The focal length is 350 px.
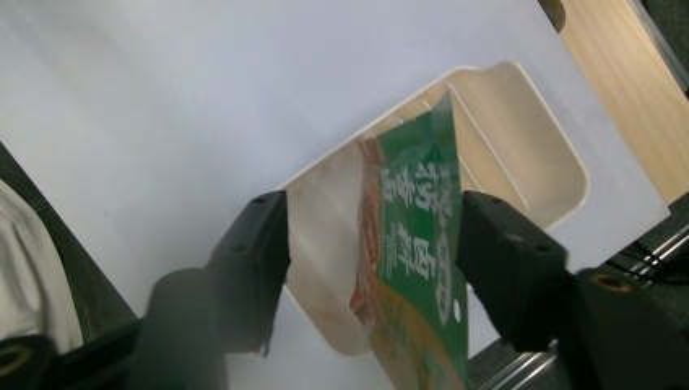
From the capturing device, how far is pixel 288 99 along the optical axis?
33.2cm

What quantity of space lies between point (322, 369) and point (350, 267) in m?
0.108

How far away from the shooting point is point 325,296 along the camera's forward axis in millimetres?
341

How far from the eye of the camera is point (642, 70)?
36.5 cm

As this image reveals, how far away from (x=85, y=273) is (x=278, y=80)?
1.122 ft

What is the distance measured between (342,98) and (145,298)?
26.9 cm

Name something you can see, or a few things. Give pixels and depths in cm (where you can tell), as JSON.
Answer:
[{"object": "tray", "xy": [520, 122], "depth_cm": 27.8}, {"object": "packet", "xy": [418, 236]}]

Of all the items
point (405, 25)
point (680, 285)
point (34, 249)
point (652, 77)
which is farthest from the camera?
point (680, 285)

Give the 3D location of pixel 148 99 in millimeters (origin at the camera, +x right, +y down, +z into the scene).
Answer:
(-181, -90, 327)

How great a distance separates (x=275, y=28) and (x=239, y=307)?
0.313 metres

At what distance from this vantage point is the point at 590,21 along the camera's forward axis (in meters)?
0.358

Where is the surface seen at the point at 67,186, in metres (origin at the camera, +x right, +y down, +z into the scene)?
(-0.260, -0.009, 0.330)

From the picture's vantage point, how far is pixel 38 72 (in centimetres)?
32.2

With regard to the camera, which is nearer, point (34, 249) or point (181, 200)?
point (181, 200)

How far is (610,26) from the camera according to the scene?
14.16 inches

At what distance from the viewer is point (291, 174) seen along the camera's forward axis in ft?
1.099

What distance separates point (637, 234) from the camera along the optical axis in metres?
0.353

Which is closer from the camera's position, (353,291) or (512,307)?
(512,307)
